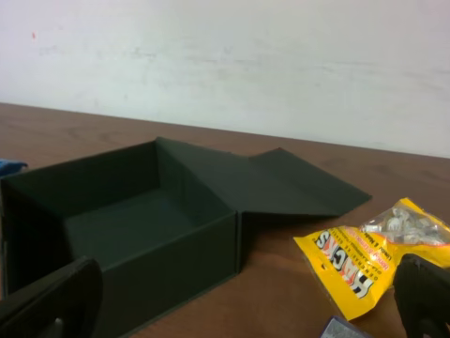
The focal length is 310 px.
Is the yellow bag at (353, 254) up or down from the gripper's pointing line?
Move the gripper down.
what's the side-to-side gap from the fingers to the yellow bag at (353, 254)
That's 10 cm right.
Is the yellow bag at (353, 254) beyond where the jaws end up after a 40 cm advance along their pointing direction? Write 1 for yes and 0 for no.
0
